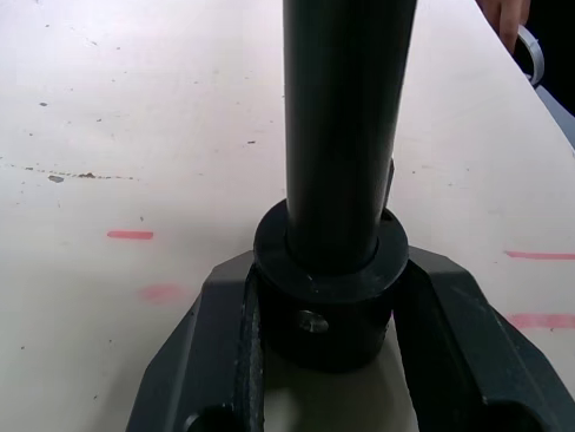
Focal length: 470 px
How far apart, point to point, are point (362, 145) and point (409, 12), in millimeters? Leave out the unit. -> 17
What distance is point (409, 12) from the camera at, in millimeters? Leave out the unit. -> 56
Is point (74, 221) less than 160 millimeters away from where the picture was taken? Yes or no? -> Yes.
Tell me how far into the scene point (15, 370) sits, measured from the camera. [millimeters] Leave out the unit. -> 87
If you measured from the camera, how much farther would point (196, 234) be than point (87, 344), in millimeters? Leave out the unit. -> 21
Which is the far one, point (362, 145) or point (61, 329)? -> point (61, 329)
